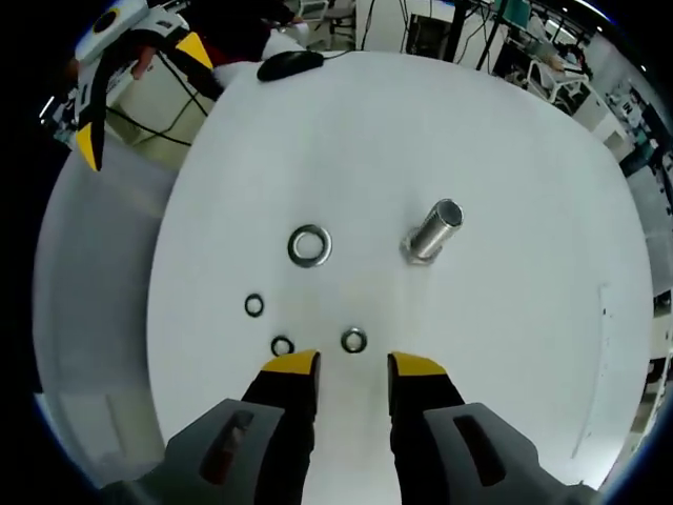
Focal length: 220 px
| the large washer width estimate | 3.6 centimeters |
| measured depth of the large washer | 17.6 centimeters |
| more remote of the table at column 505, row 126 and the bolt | the table |
